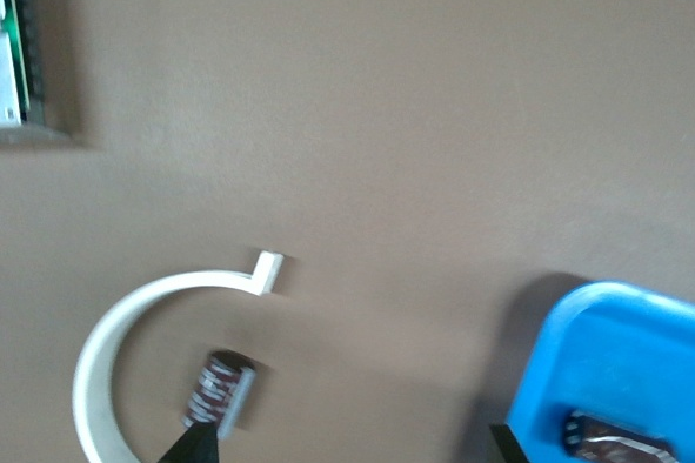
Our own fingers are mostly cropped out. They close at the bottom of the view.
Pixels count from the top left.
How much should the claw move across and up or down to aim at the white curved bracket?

15.8 cm to the left and 5.7 cm down

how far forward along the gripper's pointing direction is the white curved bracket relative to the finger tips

11.1 cm

